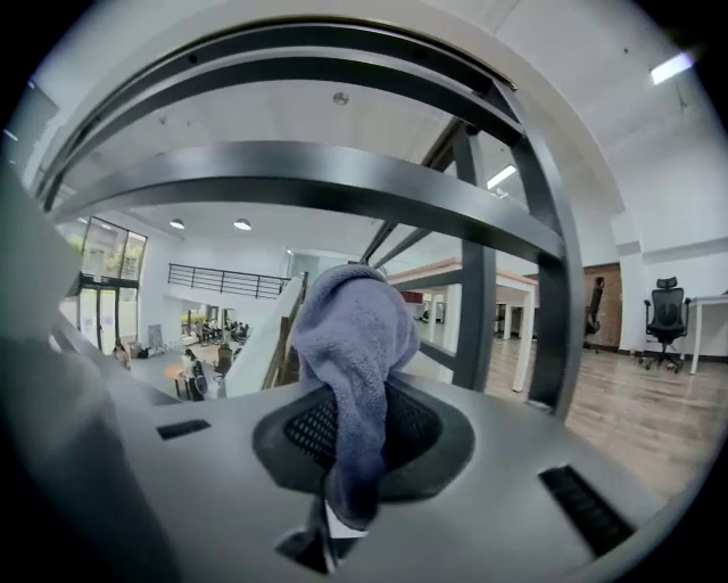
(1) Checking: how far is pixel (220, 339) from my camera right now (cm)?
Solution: 837.4 centimetres
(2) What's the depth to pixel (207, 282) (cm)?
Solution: 548.1 centimetres
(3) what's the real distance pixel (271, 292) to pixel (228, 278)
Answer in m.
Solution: 1.895 metres
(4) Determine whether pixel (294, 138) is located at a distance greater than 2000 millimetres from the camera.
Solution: Yep
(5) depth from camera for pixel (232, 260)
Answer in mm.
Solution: 5826 millimetres
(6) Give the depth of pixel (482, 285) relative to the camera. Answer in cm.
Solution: 27.5 centimetres
